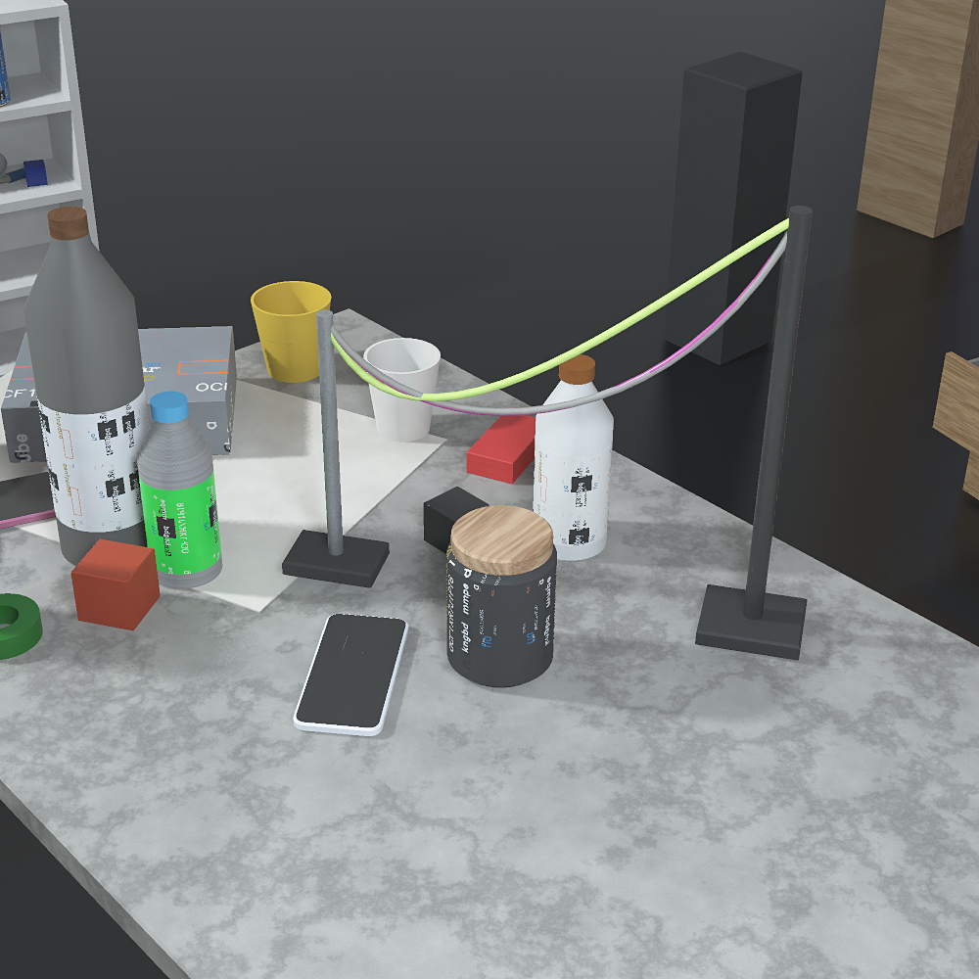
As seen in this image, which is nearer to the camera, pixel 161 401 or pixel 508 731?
pixel 508 731

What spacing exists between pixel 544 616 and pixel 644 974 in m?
0.308

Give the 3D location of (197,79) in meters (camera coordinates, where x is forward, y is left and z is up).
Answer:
(4.712, 0.837, 1.174)

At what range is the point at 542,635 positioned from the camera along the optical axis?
1.276 meters

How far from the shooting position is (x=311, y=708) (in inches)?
49.46

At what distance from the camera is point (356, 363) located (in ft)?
4.315

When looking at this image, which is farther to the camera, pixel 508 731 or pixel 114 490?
pixel 114 490

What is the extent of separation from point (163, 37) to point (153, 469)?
401.6 centimetres

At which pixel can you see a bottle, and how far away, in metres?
[574, 464], 1.388 metres

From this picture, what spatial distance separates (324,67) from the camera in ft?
15.814

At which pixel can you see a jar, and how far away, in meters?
[500,595], 1.237 meters

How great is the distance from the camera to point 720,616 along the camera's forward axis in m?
1.347

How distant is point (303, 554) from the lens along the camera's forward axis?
4.644 feet

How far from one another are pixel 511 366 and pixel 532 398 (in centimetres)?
13.6

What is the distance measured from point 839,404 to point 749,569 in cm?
189.6

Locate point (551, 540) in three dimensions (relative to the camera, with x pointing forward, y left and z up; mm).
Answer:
(1250, -47, -39)

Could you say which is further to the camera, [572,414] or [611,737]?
[572,414]

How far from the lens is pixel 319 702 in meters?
1.262

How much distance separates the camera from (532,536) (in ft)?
4.110
